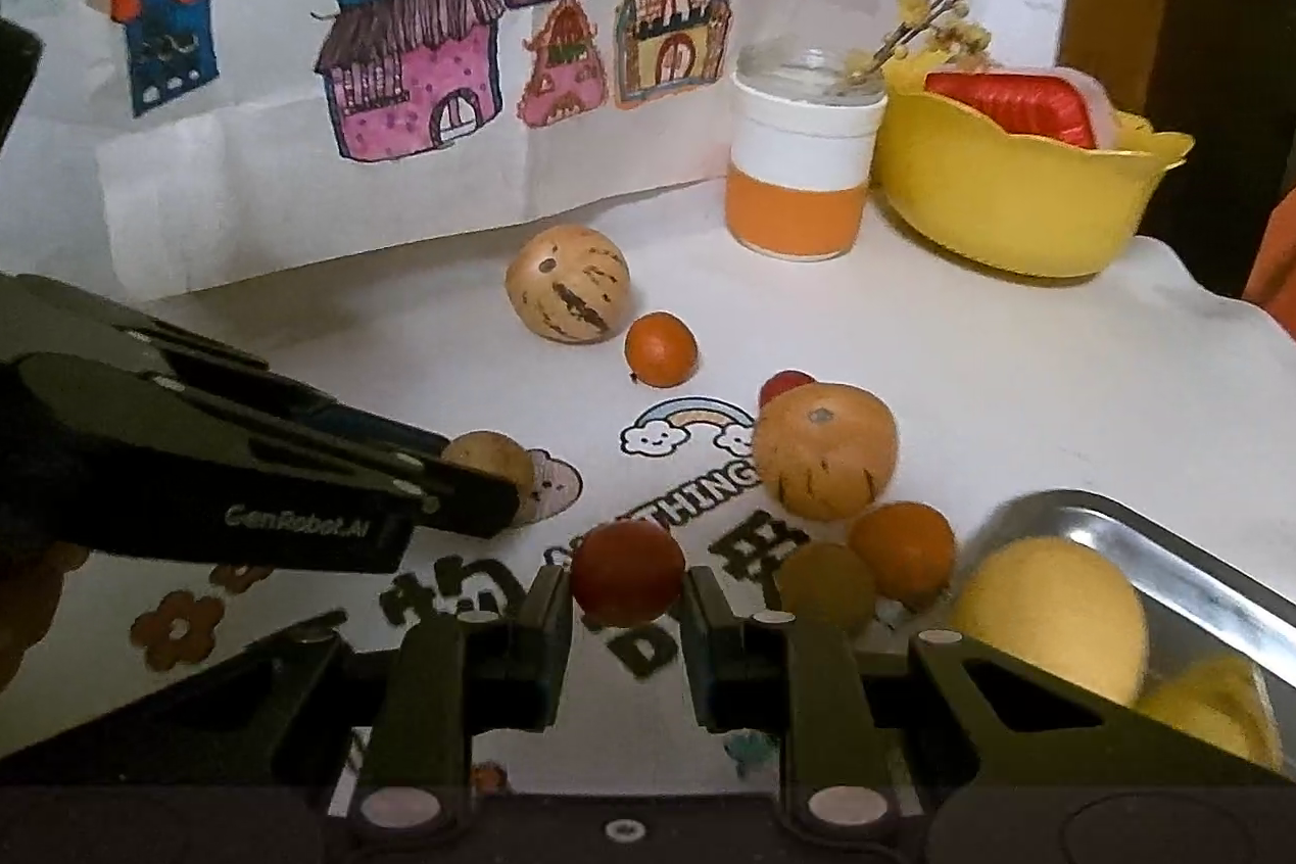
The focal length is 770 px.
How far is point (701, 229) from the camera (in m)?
0.422
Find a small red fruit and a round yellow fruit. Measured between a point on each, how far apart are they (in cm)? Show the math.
Small red fruit: at (625, 564), depth: about 14.2 cm
Round yellow fruit: at (1045, 601), depth: about 15.8 cm
Difference in the image plane: about 10.1 cm
Depth difference = 15.8 - 14.2 = 1.6 cm
Straight-line distance = sqrt(difference in the image plane^2 + depth difference^2) = sqrt(10.1^2 + 1.6^2) = 10.2 cm
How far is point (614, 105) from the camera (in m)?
0.344
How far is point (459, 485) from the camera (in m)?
0.195
